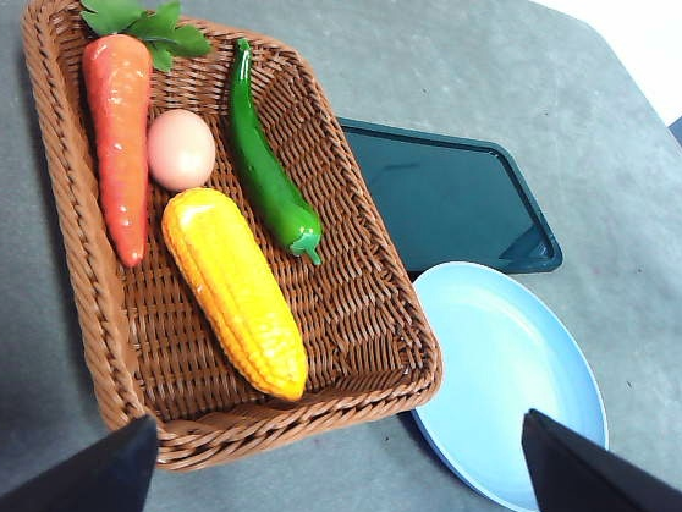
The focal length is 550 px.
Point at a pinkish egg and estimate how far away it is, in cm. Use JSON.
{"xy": [182, 147], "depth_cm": 34.5}
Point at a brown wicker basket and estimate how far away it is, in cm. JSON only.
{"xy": [363, 368], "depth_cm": 35.8}
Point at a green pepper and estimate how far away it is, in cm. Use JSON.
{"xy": [268, 177], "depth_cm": 38.4}
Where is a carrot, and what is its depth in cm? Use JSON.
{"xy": [119, 136], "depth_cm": 32.3}
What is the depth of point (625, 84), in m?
1.006
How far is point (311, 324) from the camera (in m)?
0.372
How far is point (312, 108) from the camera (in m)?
0.417
